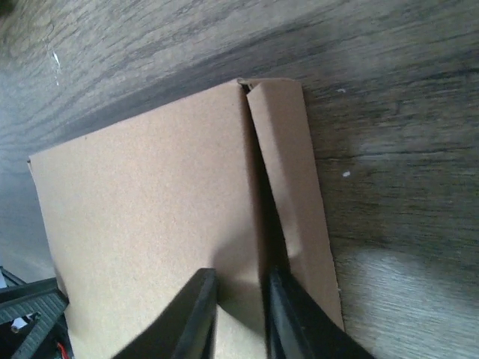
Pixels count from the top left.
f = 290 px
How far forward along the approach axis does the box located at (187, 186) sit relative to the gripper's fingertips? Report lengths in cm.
1.5 cm

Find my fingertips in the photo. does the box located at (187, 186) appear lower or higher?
Higher

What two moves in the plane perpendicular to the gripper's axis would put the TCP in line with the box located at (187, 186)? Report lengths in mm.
Left: 19 mm and up: 28 mm

